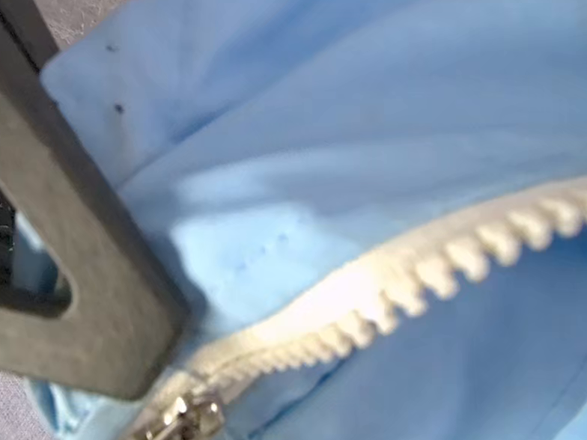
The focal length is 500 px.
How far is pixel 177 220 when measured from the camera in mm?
66

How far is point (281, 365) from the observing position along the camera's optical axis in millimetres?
69

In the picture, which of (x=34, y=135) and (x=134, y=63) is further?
(x=134, y=63)

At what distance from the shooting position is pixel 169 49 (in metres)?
0.08

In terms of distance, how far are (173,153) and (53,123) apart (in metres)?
0.02

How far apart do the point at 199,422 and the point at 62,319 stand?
2.7 cm

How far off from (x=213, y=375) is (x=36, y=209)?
3.3 centimetres

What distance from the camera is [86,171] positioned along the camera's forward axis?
6.0 cm

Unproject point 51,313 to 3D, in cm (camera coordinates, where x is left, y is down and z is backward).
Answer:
(3.1, 1.1, -6.1)

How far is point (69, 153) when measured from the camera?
0.192 feet

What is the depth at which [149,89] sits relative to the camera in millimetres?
75

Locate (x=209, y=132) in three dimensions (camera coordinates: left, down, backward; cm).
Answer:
(1.3, -1.3, -7.6)

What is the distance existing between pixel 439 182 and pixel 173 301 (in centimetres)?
3.6

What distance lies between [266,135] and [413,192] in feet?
0.07

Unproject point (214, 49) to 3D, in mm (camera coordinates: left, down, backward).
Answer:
(14, -28, -86)

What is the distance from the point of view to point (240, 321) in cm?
6.7

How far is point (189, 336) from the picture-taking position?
69 mm

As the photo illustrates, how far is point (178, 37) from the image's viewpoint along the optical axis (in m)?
0.08
